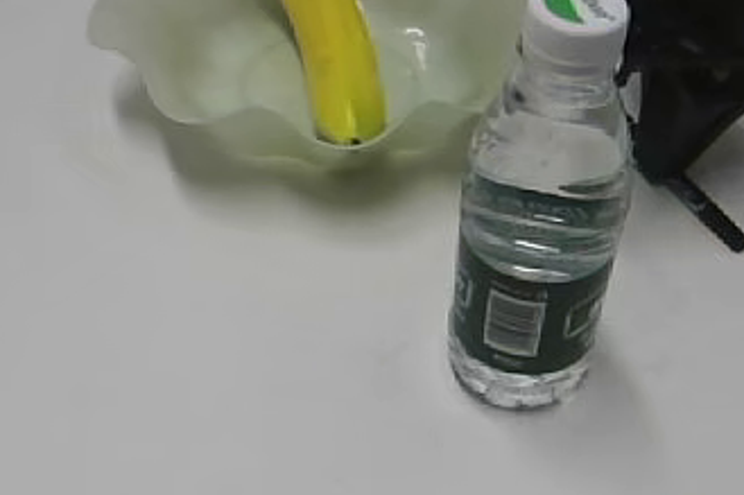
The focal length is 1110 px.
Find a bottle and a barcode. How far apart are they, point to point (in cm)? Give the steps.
Bottle: at (548, 181), depth ≈ 35.9 cm
Barcode: at (512, 322), depth ≈ 40.0 cm
Offset across the image ≈ 4.8 cm
Depth offset = 40.0 − 35.9 = 4.1 cm
Straight-line distance = √(offset across the image² + depth offset²) = √(4.8² + 4.1²) = 6.3 cm
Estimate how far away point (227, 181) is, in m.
0.52
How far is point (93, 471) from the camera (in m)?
0.40
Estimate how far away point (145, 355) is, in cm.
44.2
